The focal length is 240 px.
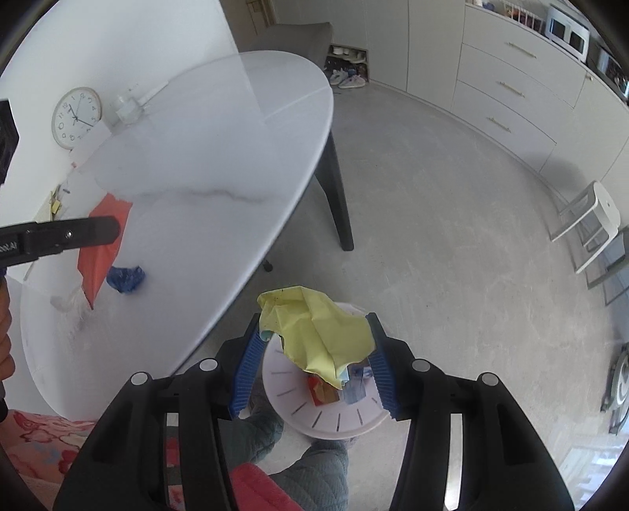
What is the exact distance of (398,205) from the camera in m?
1.10

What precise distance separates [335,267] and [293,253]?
19.9cm

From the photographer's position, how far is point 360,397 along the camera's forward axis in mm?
490

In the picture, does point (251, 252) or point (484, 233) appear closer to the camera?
point (251, 252)

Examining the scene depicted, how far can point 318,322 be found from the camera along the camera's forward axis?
11.1 cm

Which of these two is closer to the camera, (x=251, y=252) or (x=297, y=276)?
(x=251, y=252)

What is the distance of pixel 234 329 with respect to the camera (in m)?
0.96

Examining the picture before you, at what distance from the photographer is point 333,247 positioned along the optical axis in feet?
3.48

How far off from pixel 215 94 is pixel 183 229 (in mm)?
413

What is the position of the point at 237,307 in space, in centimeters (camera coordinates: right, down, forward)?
(-33.3, 21.4, 100.4)

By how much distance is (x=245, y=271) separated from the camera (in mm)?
234

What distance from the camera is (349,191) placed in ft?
3.87

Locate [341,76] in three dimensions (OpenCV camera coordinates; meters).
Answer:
(0.237, -1.622, 1.705)

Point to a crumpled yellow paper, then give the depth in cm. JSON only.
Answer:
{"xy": [318, 334], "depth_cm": 10.8}

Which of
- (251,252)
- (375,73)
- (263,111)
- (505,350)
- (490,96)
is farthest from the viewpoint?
(375,73)

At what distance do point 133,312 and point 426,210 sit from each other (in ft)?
3.85

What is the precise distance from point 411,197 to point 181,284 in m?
1.12

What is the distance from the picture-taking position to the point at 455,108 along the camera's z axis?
4.195 feet

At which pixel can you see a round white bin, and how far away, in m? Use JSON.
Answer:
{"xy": [326, 416], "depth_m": 0.420}
